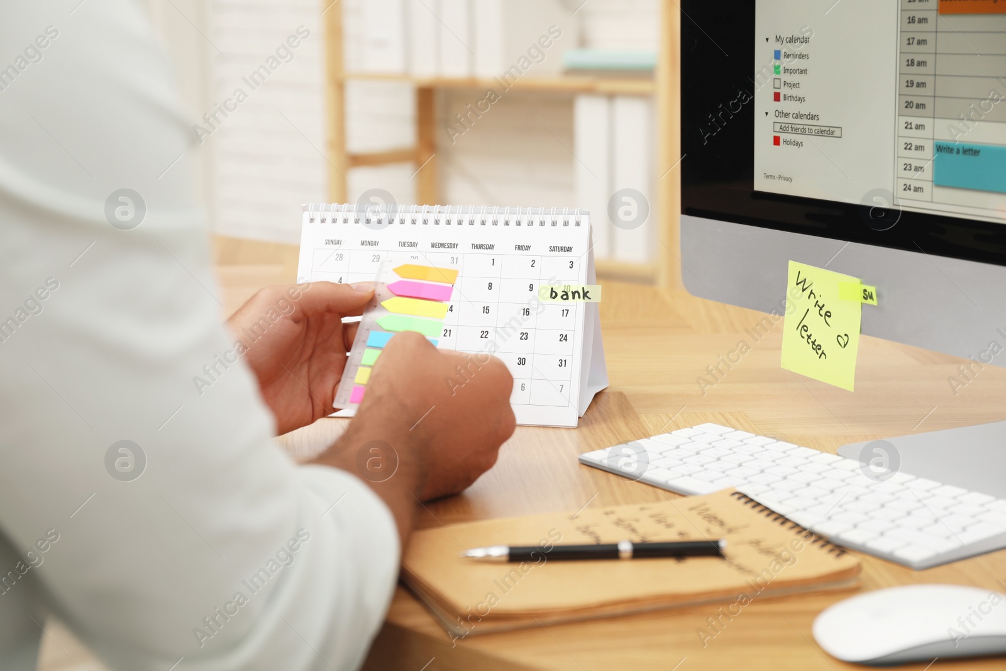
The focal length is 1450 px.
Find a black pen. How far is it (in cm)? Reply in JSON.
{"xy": [600, 553], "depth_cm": 79.4}
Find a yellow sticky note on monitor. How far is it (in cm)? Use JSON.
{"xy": [821, 326], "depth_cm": 99.1}
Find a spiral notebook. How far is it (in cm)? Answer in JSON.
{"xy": [620, 582], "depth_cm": 77.2}
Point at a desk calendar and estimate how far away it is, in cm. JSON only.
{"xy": [485, 288], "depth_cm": 103.7}
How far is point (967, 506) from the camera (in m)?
0.838
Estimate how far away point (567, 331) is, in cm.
101.9
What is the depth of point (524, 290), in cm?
103.1
